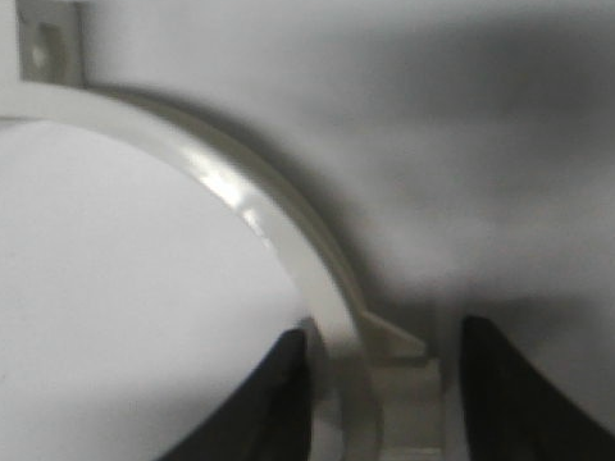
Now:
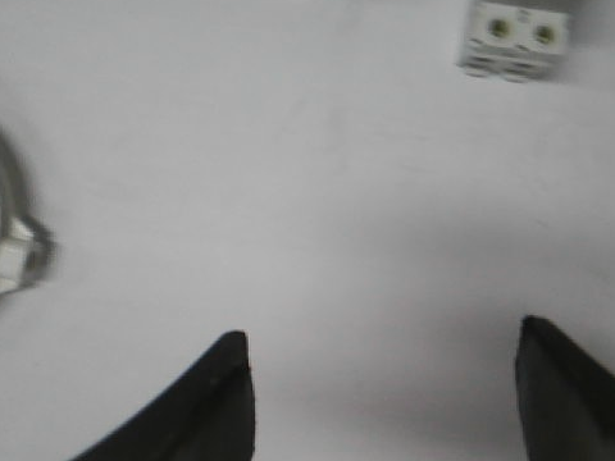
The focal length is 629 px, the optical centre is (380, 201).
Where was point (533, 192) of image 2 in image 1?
out of view
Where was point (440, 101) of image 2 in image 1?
out of view
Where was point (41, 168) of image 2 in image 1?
[362, 180]
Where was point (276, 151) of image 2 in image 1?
out of view
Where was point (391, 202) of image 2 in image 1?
out of view
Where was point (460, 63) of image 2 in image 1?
out of view
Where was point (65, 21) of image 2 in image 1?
out of view
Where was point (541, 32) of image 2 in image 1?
out of view
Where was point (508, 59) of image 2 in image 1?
out of view
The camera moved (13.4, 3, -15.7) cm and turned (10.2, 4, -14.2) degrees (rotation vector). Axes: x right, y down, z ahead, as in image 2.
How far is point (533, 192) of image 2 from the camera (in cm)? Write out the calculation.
In image 1: out of view, so can't triangulate
Depth by eye ≈ 28.4 cm
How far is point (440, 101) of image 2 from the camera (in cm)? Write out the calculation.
In image 1: out of view, so can't triangulate
Depth by eye ≈ 28.4 cm
